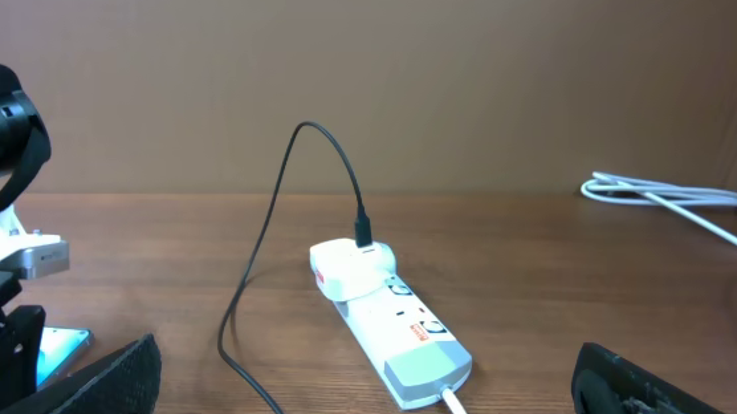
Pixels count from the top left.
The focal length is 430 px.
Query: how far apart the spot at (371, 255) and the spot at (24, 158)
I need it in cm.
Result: Approximately 25.5 centimetres.
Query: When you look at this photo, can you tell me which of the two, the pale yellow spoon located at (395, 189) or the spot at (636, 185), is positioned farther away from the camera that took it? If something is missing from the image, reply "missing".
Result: missing
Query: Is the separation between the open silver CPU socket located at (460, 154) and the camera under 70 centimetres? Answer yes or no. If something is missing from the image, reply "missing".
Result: missing
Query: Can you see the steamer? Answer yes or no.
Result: No.
